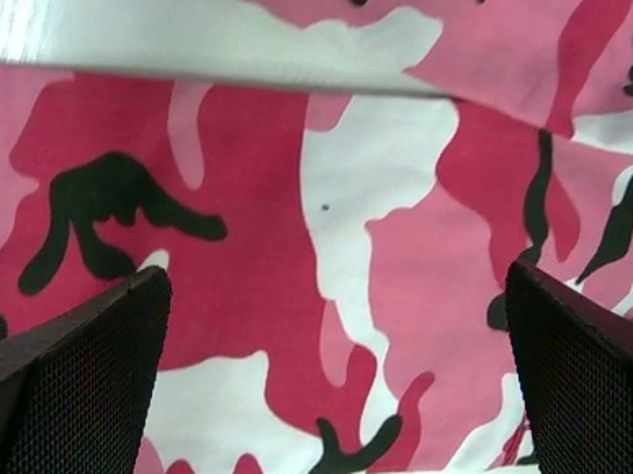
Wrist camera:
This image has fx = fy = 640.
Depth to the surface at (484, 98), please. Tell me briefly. Roughly 286 mm from the viewpoint.
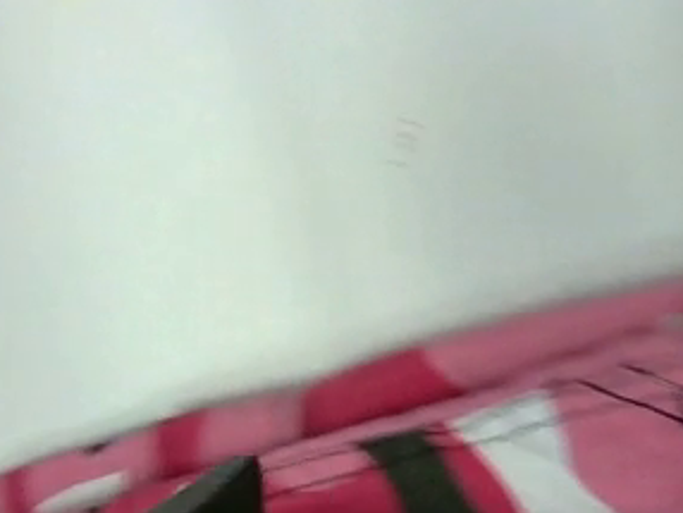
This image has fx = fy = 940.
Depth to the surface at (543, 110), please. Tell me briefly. Roughly 254 mm from the viewpoint.
